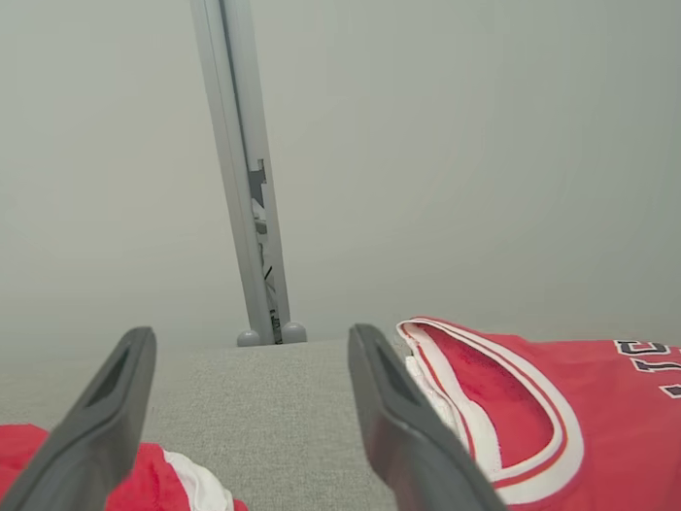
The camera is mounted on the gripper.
Question: Roughly how far is point (656, 267) from point (366, 171) in the actual scene?
Answer: 16.9 in

Question: Now find how far point (451, 180) is from point (238, 155).
Answer: 11.4 in

Question: Tell me how far into the scene point (475, 41) sits, measured from the camera.
Answer: 25.4 in

Question: Camera-to-point (238, 155) range?
Answer: 26.1 in

Question: What's the depth to point (626, 56)?
Answer: 26.1 in

Question: Please compare point (656, 267) and point (220, 65) and say which is nearer to the camera.
Answer: point (220, 65)

Question: how far is it point (220, 65) to point (475, 41)
Answer: 12.5 in

